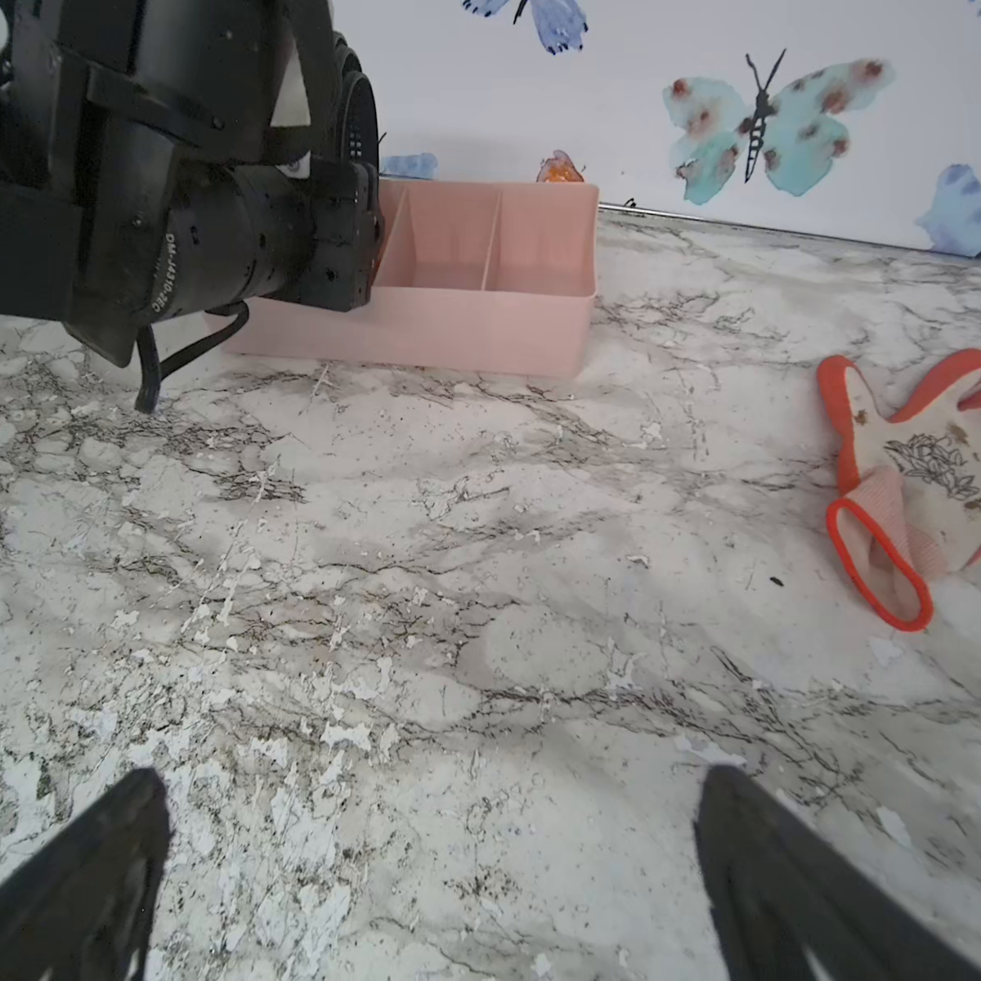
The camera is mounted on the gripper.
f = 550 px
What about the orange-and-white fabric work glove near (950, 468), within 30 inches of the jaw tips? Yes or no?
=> yes
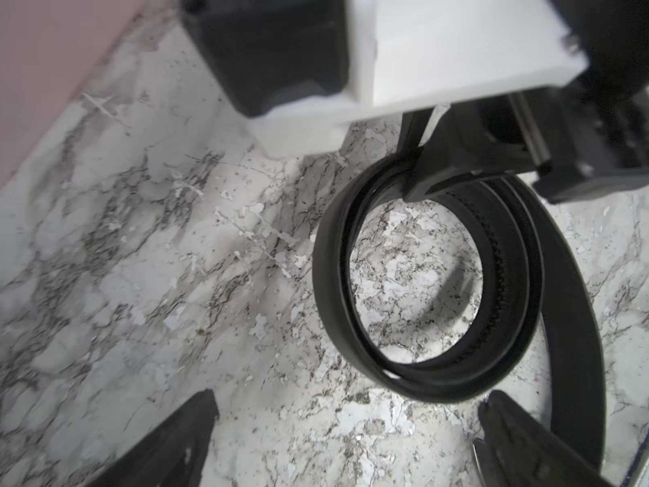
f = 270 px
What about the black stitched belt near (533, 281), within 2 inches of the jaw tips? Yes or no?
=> no
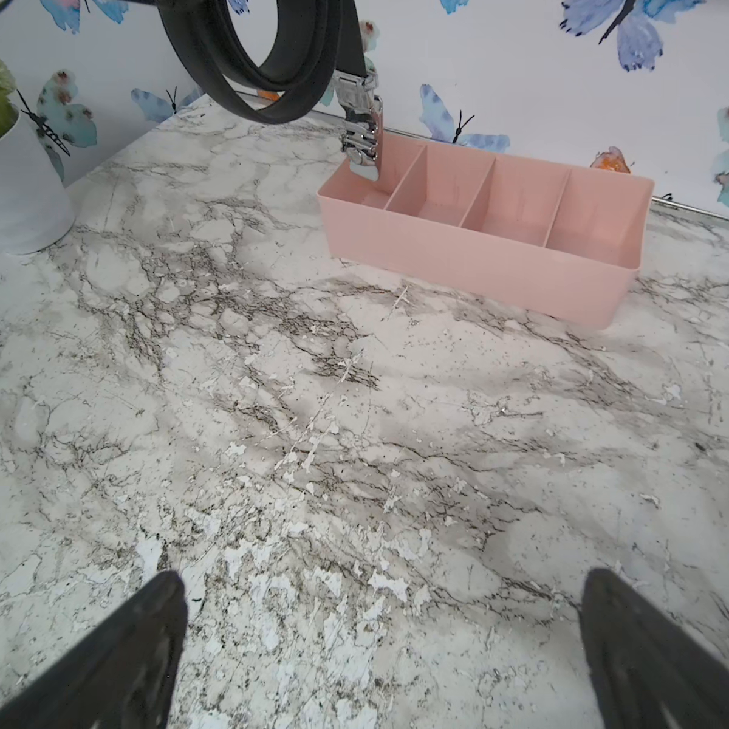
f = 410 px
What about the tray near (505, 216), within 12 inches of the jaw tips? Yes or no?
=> no
